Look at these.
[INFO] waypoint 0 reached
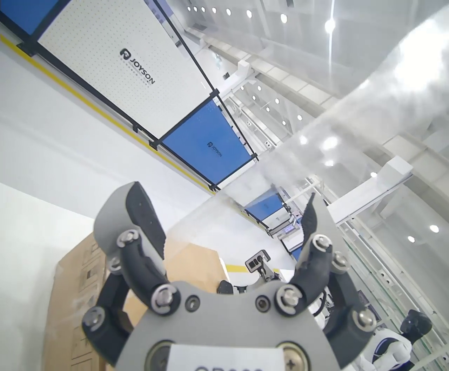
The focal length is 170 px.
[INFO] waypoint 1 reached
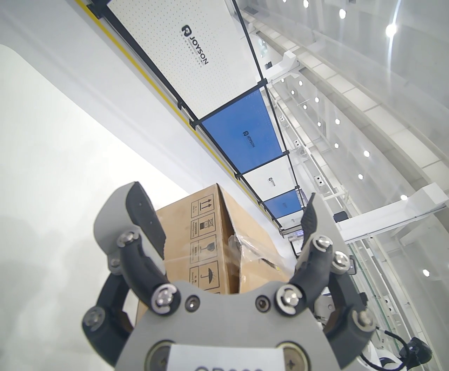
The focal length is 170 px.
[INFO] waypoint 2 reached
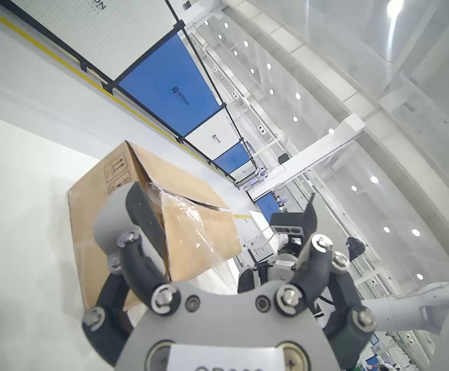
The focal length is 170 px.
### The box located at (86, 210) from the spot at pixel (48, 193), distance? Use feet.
0.3 ft

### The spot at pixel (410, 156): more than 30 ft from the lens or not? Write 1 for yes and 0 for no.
0

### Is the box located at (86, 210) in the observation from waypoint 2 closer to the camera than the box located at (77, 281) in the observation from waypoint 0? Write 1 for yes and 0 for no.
0

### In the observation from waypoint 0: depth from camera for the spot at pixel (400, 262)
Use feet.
22.1 ft

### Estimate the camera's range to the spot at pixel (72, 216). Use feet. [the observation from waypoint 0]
1.2 ft

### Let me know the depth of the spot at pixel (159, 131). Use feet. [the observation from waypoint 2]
8.8 ft

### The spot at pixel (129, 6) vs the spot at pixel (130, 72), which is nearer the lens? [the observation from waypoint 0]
the spot at pixel (129, 6)

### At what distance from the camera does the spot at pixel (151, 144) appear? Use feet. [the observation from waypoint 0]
7.6 ft

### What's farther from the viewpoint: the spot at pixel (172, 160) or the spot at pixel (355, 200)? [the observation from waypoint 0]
the spot at pixel (355, 200)

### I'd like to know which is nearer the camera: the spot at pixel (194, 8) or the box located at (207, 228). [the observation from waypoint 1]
the box located at (207, 228)

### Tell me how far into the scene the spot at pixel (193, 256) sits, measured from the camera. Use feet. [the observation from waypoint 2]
0.8 ft

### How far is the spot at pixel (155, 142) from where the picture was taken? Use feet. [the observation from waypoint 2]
7.6 ft

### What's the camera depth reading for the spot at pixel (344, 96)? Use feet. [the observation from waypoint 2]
22.4 ft

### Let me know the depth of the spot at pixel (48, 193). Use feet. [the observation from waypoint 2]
0.9 ft

